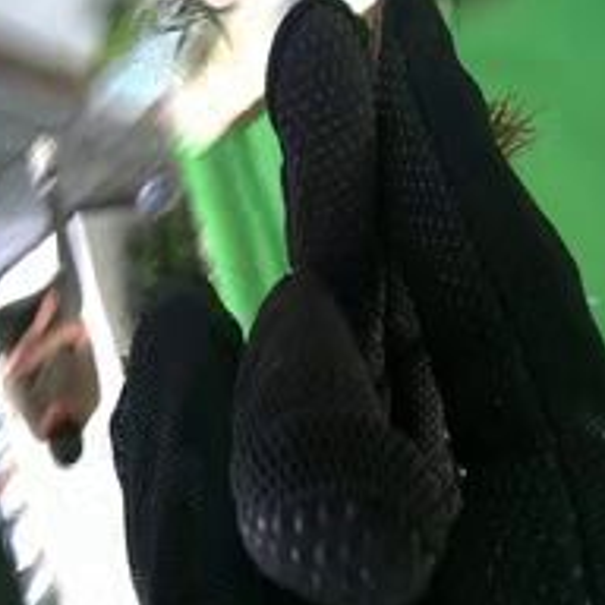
[request] What's the camera depth reading for the surface at x=527, y=89?
A) 1.08 m
B) 2.79 m
C) 1.73 m
[reply] A
[request] Tell me the distance from the viewpoint to the surface at x=603, y=51.
A) 1.03 m
B) 0.67 m
C) 1.60 m
D) 0.43 m
[reply] A
[request] Give the depth of the surface at x=118, y=225 relative to the camera.
A) 5.49 m
B) 2.91 m
C) 10.35 m
D) 1.55 m
[reply] B
